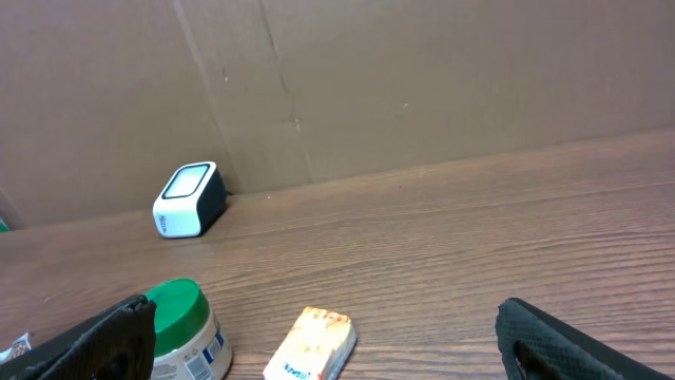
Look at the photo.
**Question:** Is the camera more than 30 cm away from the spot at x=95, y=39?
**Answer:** Yes

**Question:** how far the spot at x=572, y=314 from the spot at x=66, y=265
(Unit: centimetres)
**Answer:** ~72.6 cm

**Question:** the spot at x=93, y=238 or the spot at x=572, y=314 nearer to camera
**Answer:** The spot at x=572, y=314

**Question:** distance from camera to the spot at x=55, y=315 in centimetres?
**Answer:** ~45.7 cm

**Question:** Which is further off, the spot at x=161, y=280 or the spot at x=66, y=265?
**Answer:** The spot at x=66, y=265

